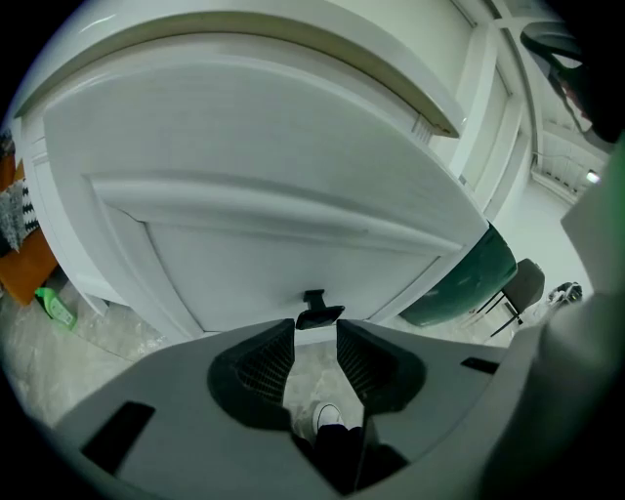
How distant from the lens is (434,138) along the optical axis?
73.4cm

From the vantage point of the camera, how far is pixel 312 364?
1.476 feet

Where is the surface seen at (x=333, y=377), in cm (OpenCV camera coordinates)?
(7.1, 48.7, 43.9)

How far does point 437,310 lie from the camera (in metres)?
0.57

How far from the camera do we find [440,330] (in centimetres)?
74.5

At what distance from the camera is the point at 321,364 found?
0.46 meters

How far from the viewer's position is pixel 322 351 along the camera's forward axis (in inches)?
19.62

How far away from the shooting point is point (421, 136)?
28.22 inches

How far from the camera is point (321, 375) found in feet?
1.42

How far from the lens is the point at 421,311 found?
2.151 feet
